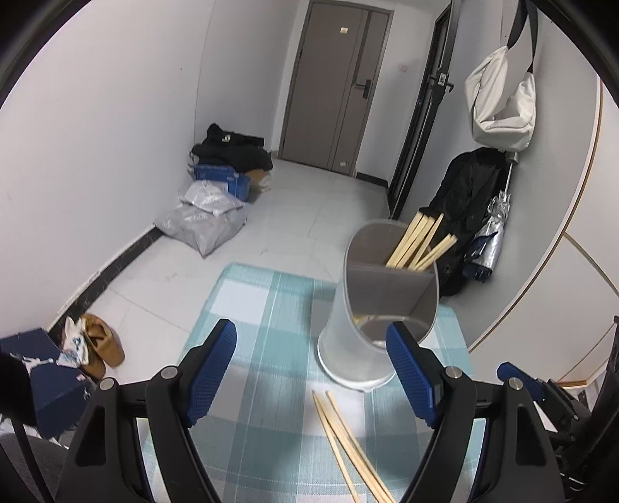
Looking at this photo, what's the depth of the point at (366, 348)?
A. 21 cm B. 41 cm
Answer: A
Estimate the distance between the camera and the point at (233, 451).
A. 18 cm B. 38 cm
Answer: A
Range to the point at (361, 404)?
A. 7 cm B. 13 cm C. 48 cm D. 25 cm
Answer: D
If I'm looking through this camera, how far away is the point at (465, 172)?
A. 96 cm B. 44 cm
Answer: B
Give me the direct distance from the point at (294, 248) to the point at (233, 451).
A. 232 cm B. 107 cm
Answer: B
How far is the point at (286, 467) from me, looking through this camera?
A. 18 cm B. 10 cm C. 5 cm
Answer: A
